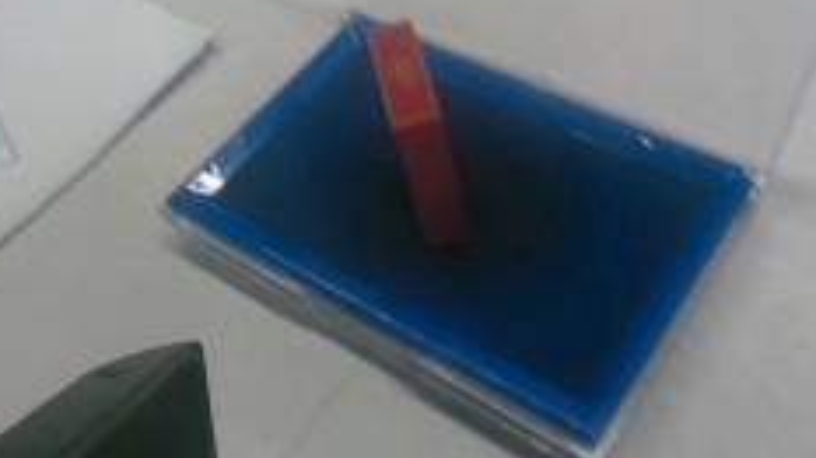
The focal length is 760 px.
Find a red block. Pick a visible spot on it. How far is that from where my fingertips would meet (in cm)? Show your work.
Where the fingertips would meet: pixel (580, 365), depth ≈ 11.2 cm
Red block: pixel (415, 120), depth ≈ 15.2 cm
Ahead = object depth - fingertip depth = 15.2 - 11.2 = 4.0 cm
Right of the fingertips ≈ -3.0 cm
Down from the fingertips ≈ -4.6 cm
Total distance = √(ahead² + right² + down²) = √(4.0² + (-3.0)² + (-4.6)²) = 6.8 cm
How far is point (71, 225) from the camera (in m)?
0.222
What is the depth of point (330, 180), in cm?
20.3
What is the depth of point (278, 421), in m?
0.187
